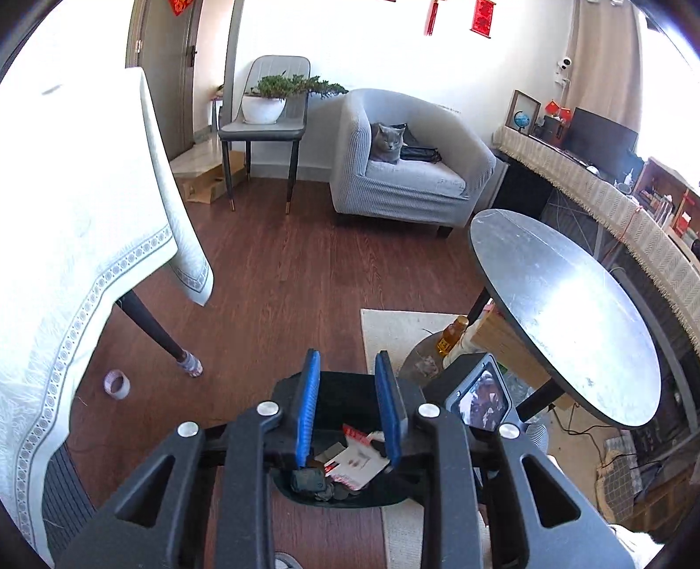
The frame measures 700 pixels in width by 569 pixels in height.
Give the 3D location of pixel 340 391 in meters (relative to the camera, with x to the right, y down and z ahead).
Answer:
(-0.016, 0.195, 0.467)

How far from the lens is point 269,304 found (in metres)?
0.881

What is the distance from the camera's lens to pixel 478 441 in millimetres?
68

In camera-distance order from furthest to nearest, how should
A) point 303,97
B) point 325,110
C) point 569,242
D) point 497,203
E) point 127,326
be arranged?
1. point 497,203
2. point 325,110
3. point 303,97
4. point 127,326
5. point 569,242

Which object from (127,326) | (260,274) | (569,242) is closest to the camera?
(569,242)

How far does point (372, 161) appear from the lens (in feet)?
3.385

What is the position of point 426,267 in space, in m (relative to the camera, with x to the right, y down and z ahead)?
(0.344, -0.075, 1.178)

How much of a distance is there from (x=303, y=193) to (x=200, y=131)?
180.7 cm

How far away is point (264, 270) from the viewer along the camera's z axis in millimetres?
1000

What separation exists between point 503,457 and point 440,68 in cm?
184.1

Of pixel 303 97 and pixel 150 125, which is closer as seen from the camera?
pixel 150 125

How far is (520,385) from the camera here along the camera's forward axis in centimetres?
40.6

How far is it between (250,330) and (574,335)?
80.7 centimetres

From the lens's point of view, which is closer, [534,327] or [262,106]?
[534,327]

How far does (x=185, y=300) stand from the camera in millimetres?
825

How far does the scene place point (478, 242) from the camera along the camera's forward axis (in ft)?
1.139

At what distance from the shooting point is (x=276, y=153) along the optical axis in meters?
1.534

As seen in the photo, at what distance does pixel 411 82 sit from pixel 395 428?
1769 millimetres

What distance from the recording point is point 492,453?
0.206ft

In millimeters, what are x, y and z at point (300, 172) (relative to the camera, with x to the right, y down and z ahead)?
(-316, -719, 1618)

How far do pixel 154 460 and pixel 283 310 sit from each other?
2.783 feet

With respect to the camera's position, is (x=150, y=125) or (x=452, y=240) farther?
(x=452, y=240)

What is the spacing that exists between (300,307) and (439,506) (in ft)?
2.868
